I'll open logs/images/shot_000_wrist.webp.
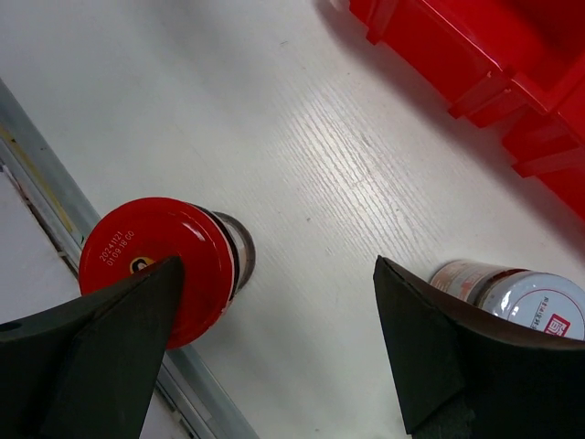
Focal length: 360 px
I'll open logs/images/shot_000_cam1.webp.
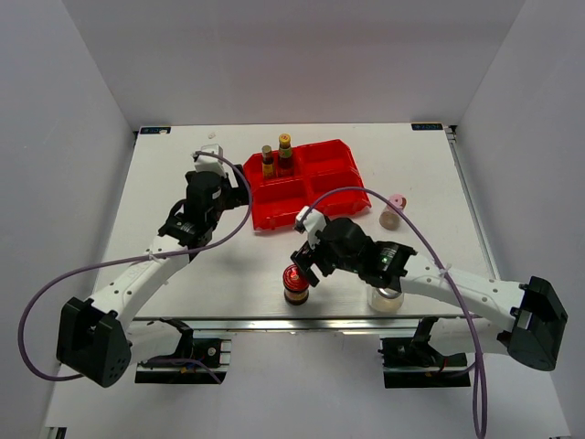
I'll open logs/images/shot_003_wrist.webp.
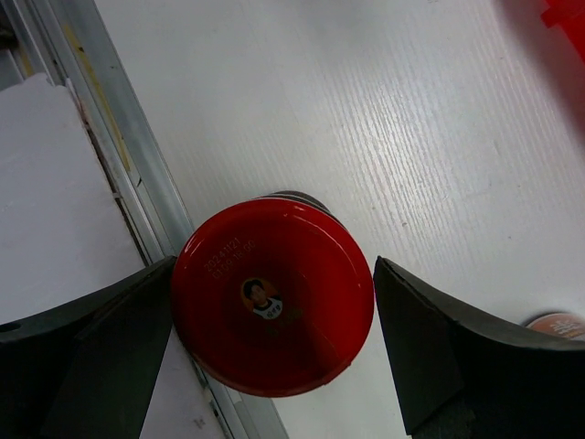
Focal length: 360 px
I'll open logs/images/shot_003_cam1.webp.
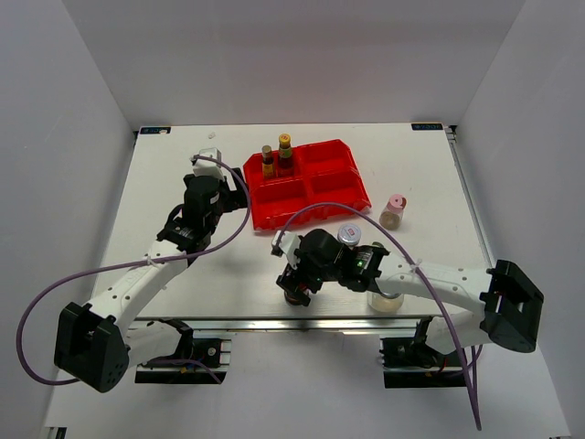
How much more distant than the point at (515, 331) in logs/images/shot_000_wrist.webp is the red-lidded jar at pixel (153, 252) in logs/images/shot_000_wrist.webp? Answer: The red-lidded jar at pixel (153, 252) in logs/images/shot_000_wrist.webp is 7.6 cm farther back.
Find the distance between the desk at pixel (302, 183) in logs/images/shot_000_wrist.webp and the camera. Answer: The depth is 28.6 cm.
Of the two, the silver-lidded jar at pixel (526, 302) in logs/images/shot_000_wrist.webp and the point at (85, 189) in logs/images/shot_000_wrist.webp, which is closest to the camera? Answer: Pretty sure it's the silver-lidded jar at pixel (526, 302) in logs/images/shot_000_wrist.webp.
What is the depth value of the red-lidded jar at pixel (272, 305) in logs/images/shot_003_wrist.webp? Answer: Roughly 11.6 cm from the viewpoint.
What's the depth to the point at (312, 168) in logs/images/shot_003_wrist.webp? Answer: Looks like 24.0 cm.
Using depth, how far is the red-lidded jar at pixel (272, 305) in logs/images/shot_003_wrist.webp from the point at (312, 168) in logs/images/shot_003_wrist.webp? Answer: Roughly 14.1 cm in a straight line.
